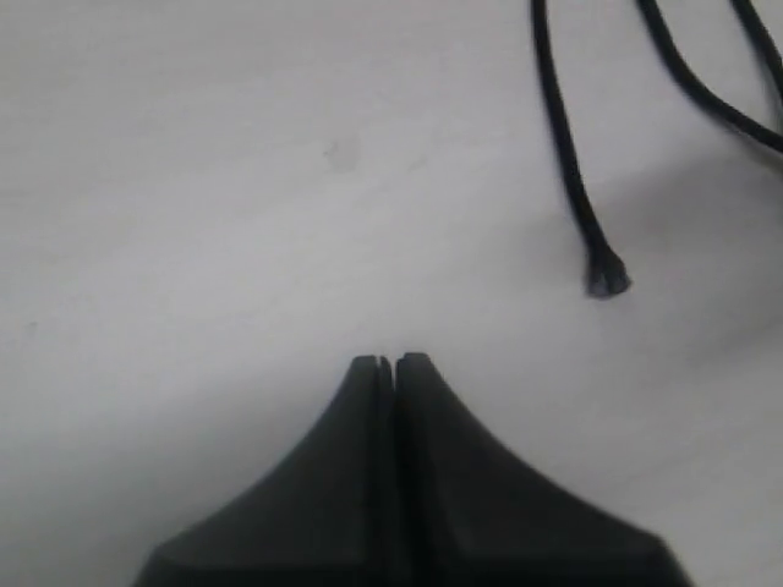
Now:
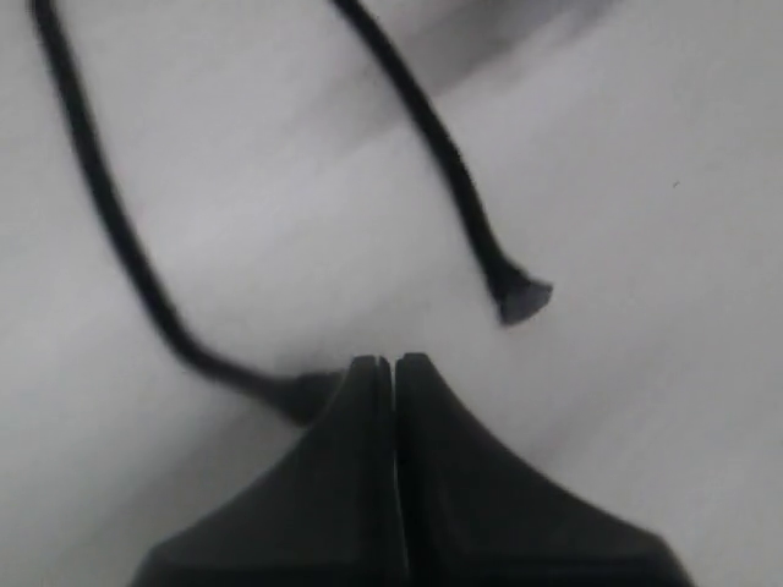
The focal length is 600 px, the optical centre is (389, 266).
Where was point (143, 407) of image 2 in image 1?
[564, 220]
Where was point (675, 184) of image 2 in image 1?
out of view
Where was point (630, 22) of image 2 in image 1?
out of view
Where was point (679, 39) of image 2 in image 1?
out of view
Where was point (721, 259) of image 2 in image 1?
out of view
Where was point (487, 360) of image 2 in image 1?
[774, 283]
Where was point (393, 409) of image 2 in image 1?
on the gripper
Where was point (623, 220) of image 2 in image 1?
out of view
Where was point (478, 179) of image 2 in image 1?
out of view
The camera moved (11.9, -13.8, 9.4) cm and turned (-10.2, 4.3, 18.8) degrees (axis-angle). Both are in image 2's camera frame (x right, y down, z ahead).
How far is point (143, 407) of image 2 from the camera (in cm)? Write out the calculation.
In image 1: (564, 220)
Lens distortion: small
Without the rotation = (564, 220) rotated by (10.2, -4.3, -18.8) degrees = (480, 65)
Parallax in y = 65 − 407 = -342 px
Pixels from centre = 65 − 266 = -201 px
Depth = (focal length × move down − pixels from centre × move ahead) / parallax = (600 × (-13.8) − (-201) × 9.4) / (-342) = (-8280 − (-1889.4)) / (-342) = -6390.6 / (-342) = 18.7 cm
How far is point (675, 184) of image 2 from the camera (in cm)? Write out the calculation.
In image 1: out of view, so can't triangulate
Estimated depth ≈ 24.1 cm
